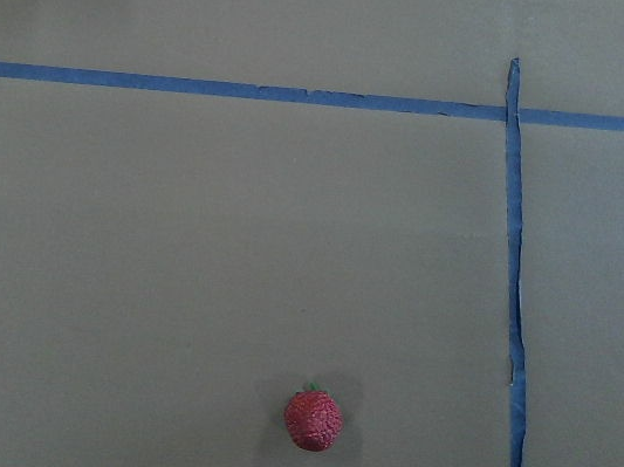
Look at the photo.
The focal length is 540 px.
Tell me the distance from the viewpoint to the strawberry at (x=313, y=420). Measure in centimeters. About 28.1 cm.
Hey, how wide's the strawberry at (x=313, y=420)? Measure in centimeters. About 3.1 cm.
